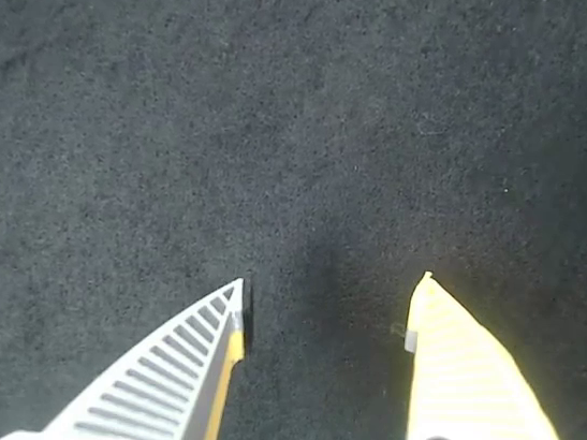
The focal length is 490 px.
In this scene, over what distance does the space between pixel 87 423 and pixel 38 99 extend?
115 millimetres

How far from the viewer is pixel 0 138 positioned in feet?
0.507

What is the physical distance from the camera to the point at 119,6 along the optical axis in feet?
0.498

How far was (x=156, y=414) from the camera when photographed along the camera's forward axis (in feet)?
0.267

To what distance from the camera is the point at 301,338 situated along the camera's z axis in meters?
0.157

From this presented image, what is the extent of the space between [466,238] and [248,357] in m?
0.078

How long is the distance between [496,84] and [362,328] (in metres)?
0.086

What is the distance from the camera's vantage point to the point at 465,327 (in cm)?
11.5

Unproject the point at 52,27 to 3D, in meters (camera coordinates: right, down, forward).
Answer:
(-0.076, -0.061, 0.152)

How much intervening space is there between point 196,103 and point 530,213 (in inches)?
4.28

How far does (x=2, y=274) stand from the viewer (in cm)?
15.7

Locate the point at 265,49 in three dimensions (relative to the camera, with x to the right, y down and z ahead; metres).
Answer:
(-0.009, -0.053, 0.152)

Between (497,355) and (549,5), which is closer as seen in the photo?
(497,355)

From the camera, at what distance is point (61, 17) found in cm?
15.2

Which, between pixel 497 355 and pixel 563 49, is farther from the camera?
pixel 563 49

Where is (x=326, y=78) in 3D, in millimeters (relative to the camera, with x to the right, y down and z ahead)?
(10, -44, 152)

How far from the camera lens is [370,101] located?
152 millimetres

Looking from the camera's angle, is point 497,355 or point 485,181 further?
point 485,181

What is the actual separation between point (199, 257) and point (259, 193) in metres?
0.028

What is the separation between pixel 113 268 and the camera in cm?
15.7

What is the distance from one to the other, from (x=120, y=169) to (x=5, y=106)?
0.138ft
